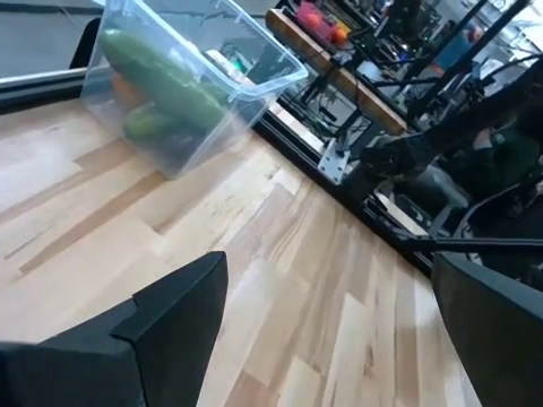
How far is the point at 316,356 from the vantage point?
0.384 meters

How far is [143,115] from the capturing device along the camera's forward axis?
41.4 centimetres

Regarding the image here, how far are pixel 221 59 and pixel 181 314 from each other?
0.588m

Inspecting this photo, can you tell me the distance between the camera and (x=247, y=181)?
53.6 centimetres

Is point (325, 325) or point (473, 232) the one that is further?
point (473, 232)

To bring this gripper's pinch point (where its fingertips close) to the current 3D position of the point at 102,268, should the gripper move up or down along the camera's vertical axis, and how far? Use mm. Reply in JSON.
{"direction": "down", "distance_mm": 35}

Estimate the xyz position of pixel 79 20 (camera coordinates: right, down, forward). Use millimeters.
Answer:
(-1153, -1104, 2302)

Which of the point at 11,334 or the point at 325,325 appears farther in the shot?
the point at 325,325

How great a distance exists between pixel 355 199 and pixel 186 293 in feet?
1.992

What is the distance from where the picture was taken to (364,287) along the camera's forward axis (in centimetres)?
52.6

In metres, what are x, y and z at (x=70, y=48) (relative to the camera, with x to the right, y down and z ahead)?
(-1.081, -0.841, 2.064)

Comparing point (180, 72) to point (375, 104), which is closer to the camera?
point (180, 72)

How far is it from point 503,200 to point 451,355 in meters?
1.820

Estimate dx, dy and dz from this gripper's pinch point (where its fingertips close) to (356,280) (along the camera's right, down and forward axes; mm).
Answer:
(106, 93, 417)

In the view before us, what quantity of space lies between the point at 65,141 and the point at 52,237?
12.3cm

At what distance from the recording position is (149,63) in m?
0.381

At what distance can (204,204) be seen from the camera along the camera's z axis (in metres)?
0.446

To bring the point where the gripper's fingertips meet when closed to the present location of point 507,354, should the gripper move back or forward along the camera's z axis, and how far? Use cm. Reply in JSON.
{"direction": "back", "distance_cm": 3.8}

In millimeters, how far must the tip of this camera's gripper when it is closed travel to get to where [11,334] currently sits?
244

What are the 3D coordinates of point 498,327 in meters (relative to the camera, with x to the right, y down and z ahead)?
(0.048, 0.026, 0.073)

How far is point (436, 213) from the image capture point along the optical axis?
2076 mm

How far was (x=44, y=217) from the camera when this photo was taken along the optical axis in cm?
31.8

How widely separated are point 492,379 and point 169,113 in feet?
1.270

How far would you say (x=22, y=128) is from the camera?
367mm

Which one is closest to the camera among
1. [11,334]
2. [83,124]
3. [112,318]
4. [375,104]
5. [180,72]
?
[112,318]

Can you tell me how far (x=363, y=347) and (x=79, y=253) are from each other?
0.325 metres

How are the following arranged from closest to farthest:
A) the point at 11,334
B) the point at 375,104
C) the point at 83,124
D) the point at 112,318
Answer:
the point at 112,318 → the point at 11,334 → the point at 83,124 → the point at 375,104
